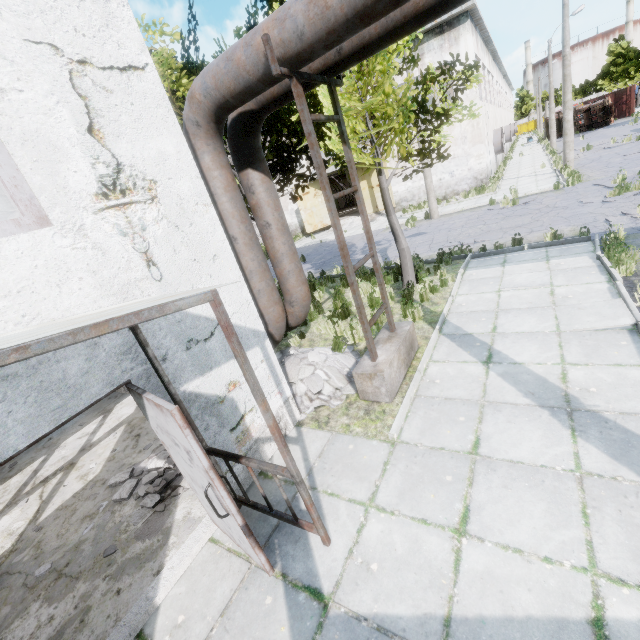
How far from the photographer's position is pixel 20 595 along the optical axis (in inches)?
157

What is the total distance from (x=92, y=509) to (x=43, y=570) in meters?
0.88

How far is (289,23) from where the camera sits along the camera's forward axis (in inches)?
136

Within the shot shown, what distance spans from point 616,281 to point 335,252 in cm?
1338

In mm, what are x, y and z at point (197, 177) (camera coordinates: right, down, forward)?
(-1587, -1846, 4145)

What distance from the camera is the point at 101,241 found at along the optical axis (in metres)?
3.19

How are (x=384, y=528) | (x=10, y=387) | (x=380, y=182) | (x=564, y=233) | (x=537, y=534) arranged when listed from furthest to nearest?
(x=564, y=233), (x=380, y=182), (x=384, y=528), (x=537, y=534), (x=10, y=387)

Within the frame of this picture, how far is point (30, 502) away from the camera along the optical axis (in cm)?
566

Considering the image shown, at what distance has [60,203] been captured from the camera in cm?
293

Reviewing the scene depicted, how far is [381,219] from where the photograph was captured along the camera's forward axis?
79.9 ft

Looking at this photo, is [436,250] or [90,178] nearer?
[90,178]

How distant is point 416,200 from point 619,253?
19.4 m

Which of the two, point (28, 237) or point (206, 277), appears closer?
point (28, 237)

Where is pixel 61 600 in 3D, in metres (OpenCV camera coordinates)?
(-3.04, 3.29, 3.76)

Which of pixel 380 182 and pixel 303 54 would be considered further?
pixel 380 182

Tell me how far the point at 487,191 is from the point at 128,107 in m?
20.8

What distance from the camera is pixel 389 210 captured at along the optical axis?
8.99m

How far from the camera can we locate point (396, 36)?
3.96m

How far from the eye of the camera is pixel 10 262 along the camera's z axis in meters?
2.63

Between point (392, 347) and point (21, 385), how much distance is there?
15.7 feet

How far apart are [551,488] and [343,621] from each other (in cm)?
242

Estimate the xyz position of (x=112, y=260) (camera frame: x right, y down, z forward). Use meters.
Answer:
(-2.12, -0.61, 3.26)

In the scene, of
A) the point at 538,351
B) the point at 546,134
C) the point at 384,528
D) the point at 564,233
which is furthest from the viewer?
the point at 546,134
